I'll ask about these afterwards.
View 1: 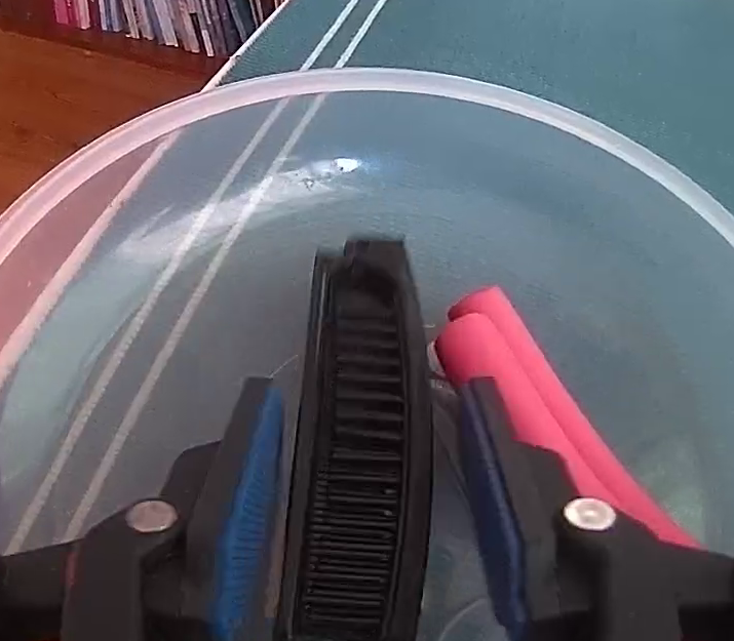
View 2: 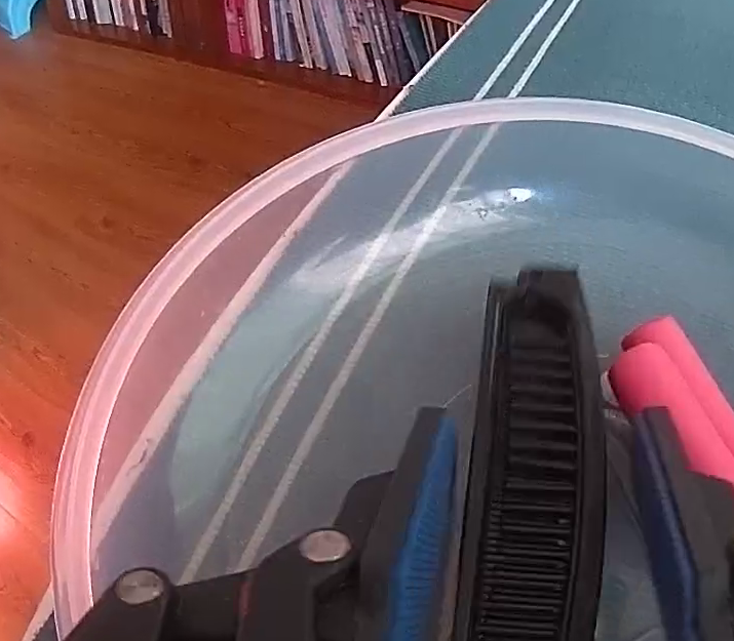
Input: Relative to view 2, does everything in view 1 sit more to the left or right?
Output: Left.
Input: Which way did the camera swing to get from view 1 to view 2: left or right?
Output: Left.
